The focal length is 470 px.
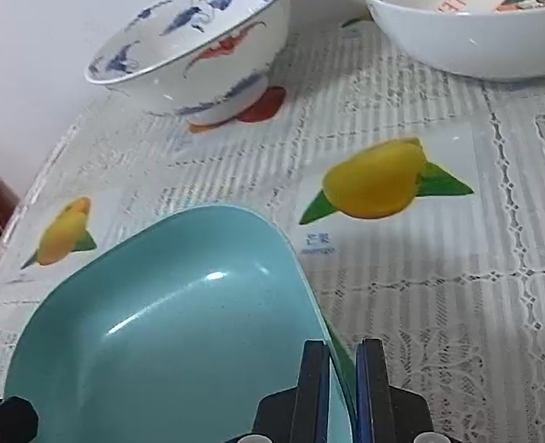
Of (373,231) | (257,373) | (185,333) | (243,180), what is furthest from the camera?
(243,180)

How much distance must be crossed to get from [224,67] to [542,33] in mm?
197

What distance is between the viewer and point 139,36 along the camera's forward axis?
39.5 centimetres

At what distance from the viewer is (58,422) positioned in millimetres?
176

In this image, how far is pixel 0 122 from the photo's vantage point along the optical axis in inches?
22.92

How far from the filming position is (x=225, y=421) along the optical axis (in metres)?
0.15

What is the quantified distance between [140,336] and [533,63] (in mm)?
251

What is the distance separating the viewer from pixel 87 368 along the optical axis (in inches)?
7.67

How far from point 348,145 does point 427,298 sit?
0.401 feet

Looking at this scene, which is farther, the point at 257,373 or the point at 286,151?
the point at 286,151

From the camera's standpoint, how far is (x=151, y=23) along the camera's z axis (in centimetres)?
40.0

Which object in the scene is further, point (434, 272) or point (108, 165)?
point (108, 165)

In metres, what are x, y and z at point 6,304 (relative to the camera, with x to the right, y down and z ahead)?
(-0.210, 0.061, 0.319)

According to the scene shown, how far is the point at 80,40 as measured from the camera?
1.559 ft

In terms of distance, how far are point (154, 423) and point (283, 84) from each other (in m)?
0.28

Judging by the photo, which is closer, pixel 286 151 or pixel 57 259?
pixel 286 151

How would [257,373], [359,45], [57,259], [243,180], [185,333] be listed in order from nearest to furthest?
1. [257,373]
2. [185,333]
3. [243,180]
4. [57,259]
5. [359,45]

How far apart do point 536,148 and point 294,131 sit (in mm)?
156

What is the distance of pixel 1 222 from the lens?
688mm

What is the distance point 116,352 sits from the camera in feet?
0.64

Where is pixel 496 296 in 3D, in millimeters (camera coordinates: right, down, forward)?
(93, 31, 177)

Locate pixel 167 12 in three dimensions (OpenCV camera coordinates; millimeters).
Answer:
(-104, -195, 403)

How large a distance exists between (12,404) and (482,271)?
8.11 inches
